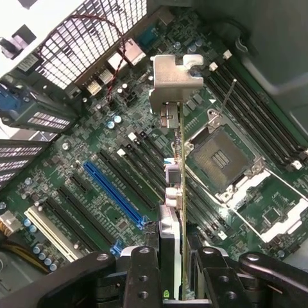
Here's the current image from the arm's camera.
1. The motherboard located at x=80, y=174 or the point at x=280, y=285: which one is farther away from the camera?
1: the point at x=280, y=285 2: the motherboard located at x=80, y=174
2
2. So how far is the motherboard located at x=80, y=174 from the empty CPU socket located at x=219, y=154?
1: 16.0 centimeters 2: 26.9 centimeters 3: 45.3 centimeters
1
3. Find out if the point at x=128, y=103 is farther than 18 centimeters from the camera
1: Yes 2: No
1
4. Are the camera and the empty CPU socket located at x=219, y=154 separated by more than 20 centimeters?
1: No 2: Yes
2
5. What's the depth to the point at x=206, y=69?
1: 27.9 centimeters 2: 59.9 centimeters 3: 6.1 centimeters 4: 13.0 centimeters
1
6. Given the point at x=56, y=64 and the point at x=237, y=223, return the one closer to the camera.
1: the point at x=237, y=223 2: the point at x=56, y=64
2
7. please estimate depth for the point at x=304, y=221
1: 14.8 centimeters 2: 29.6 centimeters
2
